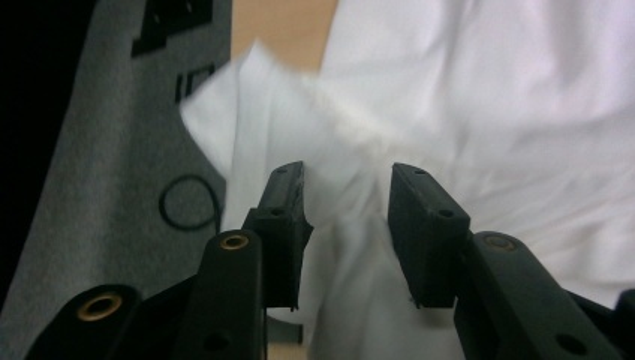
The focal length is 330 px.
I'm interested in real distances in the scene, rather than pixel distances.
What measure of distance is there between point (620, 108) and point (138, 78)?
133.3cm

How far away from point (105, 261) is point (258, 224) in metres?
1.038

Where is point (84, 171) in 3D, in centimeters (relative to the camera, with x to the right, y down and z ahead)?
(-76.4, -2.5, 106.3)

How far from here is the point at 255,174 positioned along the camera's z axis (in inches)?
6.62

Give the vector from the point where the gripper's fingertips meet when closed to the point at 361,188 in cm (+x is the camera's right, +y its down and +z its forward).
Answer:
(1.0, -0.3, 3.5)

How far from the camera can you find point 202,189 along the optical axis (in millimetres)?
912

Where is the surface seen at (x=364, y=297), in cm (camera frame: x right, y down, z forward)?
(1.8, 4.3, 11.8)

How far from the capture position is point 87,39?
135.0 centimetres

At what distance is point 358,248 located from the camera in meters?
0.129

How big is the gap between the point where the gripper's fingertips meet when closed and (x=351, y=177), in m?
0.040

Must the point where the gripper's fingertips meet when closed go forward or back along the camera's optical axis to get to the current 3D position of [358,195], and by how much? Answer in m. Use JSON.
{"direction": "forward", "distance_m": 0.034}

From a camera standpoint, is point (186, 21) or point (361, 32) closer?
point (361, 32)

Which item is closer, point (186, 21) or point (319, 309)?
point (319, 309)

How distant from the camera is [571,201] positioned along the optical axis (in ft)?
0.437

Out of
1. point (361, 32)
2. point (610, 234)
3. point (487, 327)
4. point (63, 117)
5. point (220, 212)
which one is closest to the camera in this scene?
point (487, 327)

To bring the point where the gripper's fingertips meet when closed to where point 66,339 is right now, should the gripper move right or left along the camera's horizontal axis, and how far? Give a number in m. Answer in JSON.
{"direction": "left", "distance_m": 0.051}

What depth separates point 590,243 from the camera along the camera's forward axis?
128 mm

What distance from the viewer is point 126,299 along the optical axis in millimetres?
60

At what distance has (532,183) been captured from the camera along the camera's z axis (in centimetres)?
13.8

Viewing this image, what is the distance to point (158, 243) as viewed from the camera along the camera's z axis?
34.90 inches

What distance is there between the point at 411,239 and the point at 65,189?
4.223 feet

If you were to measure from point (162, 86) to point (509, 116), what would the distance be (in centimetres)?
118.8

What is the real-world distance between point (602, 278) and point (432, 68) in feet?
0.377

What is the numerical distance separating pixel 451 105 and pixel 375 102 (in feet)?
0.122

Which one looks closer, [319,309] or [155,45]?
[319,309]

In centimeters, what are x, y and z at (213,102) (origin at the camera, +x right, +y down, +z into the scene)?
(-6.0, -4.5, 18.8)

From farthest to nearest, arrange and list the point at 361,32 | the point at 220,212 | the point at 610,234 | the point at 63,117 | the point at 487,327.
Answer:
the point at 63,117 → the point at 220,212 → the point at 361,32 → the point at 610,234 → the point at 487,327
